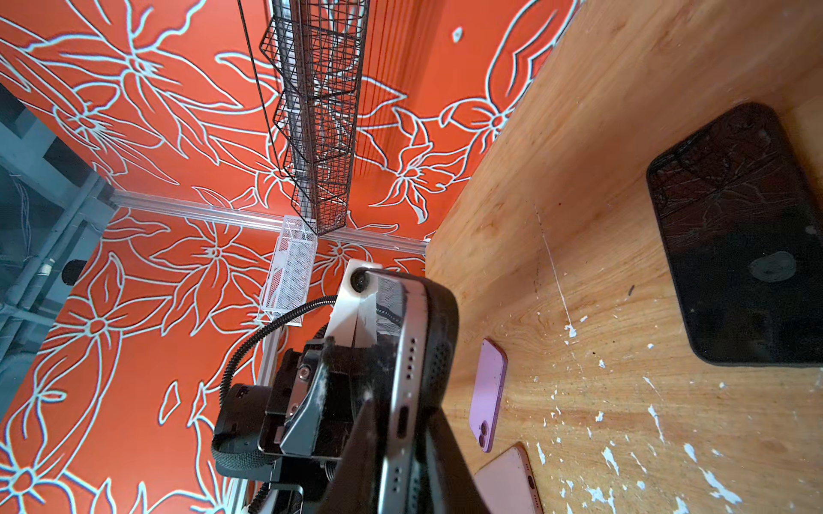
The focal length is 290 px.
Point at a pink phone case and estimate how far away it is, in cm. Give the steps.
Location: (490, 379)
Edge pixels: (478, 442), (496, 346)
Size in pixels = √((496 − 478)² + (442 − 346)²) = 98 px
Actual size ≈ 14.6 cm
Depth = focal length × actual size / size in pixels = 290 × 14.6 / 98 = 43.2 cm
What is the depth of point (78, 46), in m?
0.480
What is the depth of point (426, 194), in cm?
77.5
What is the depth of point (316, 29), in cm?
42.1
